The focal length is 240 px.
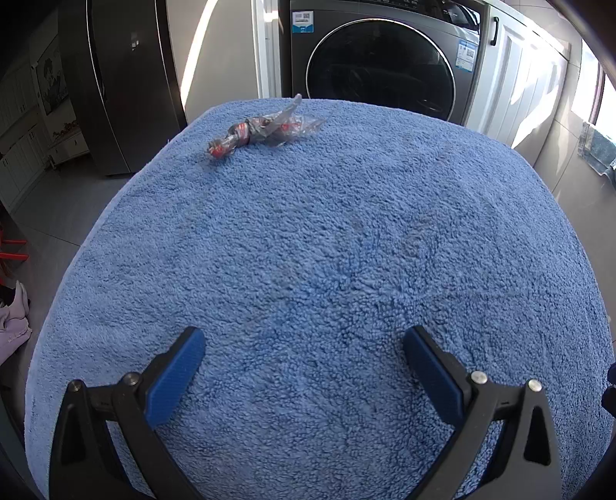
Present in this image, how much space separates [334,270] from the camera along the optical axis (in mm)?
132

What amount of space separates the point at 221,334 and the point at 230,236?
0.066 metres

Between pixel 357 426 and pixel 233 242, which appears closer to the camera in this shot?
pixel 357 426

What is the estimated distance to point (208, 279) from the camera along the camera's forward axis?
13.0cm

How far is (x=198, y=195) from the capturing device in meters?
0.179

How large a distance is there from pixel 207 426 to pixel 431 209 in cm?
20.4

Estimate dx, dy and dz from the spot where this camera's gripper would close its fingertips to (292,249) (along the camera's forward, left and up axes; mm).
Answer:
(11, 7, 41)

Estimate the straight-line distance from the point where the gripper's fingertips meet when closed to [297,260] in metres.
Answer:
0.035

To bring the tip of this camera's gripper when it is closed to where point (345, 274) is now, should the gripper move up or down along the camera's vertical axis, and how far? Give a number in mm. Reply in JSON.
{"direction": "up", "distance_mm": 26}

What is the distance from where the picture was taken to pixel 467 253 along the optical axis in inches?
5.46

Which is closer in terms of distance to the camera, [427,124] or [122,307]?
[122,307]

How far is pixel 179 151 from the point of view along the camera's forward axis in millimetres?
230

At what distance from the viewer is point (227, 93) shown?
61.8 cm

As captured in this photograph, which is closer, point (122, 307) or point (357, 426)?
point (357, 426)

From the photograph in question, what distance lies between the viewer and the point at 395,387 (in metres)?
0.094

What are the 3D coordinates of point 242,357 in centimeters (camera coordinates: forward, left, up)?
(10.4, 3.0, -4.7)

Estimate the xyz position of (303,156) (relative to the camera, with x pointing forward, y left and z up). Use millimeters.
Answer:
(208, 1, 96)

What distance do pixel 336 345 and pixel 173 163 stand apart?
24.1 centimetres

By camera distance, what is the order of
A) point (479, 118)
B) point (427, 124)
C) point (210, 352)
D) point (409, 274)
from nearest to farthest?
point (210, 352)
point (409, 274)
point (427, 124)
point (479, 118)

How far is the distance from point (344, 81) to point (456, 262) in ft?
2.326

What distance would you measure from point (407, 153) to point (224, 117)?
25.8 centimetres

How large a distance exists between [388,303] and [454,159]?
21.6 cm

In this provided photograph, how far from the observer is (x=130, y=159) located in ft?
3.209

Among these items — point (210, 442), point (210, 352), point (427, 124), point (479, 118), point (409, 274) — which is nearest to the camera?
point (210, 442)

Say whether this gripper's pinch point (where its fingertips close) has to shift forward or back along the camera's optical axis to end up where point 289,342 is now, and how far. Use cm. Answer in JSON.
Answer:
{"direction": "back", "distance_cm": 2.2}

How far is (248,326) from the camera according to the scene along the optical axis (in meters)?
0.113

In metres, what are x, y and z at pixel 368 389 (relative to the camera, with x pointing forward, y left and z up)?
(0.094, -0.029, -0.060)
